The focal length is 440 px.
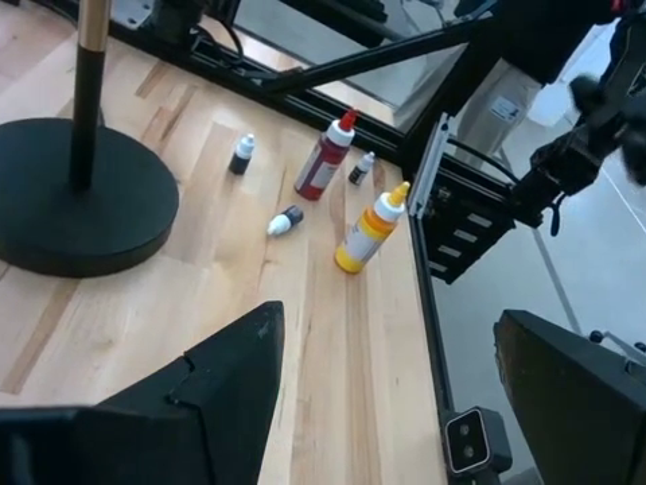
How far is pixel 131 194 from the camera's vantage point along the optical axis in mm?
373

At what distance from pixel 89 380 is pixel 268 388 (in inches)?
10.00

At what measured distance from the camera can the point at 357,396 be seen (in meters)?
0.372

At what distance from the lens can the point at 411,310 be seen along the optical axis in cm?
47.1

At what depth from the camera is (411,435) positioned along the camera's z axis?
0.369 metres

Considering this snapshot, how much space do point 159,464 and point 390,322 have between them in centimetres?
41.0

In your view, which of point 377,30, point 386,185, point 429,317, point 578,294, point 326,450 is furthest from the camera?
point 578,294

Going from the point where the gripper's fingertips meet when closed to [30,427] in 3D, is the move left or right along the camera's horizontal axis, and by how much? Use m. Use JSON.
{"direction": "left", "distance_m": 0.042}

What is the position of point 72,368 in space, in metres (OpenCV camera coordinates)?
(-0.163, 0.082, 0.294)

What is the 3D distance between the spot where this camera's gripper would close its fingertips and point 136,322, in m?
0.276

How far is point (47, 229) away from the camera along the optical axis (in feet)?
1.050

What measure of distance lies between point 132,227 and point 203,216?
8.4cm

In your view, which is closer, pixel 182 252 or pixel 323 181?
pixel 182 252

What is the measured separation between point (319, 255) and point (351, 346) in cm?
10.7

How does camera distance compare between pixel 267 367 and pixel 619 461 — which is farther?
pixel 267 367

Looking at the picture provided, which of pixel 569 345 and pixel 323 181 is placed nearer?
pixel 569 345

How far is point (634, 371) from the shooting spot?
2.67 inches

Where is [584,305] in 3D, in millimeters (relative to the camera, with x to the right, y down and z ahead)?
(1530, 366, 2426)

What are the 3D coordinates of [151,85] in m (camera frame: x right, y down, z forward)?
(-0.198, -0.182, 0.522)

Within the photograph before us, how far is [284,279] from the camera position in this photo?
0.423 m

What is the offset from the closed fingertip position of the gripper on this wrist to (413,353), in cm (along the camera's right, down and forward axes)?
(7.4, 9.2, 32.3)

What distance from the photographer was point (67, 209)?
33.7 centimetres

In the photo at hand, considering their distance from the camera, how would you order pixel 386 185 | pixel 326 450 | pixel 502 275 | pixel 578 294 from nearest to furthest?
pixel 326 450, pixel 386 185, pixel 502 275, pixel 578 294

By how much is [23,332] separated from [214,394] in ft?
0.966

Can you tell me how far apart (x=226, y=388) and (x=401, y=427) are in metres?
0.343

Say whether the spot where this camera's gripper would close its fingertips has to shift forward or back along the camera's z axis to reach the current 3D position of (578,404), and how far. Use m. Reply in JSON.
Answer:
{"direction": "back", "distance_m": 0.037}

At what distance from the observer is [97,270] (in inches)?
13.19
